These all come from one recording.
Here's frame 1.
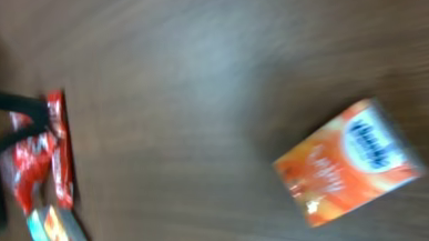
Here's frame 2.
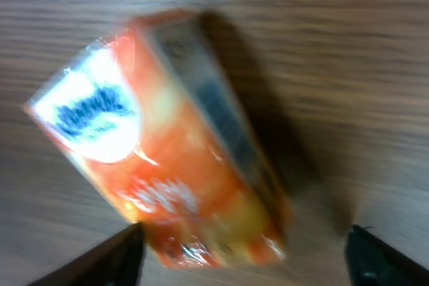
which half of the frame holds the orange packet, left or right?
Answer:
left
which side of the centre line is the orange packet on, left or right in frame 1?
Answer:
right
